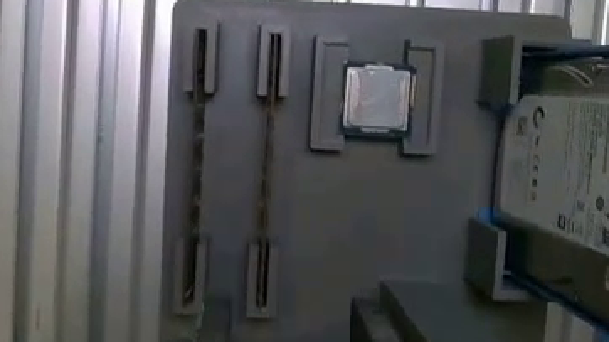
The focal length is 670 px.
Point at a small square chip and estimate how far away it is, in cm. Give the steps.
Location: (379, 91)
Opposite edges: (376, 135), (380, 64)
Size in the image = √((380 − 376)² + (135 − 64)²) = 71 px
Actual size ≈ 3.5 cm
Depth = focal length × actual size / size in the image = 670 × 3.5 / 71 = 33.0 cm
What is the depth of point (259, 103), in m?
0.340
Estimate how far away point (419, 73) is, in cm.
33.3
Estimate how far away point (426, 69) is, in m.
0.333
